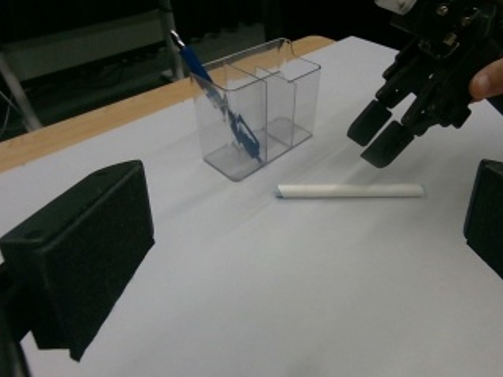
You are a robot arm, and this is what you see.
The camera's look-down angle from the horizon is 42 degrees.
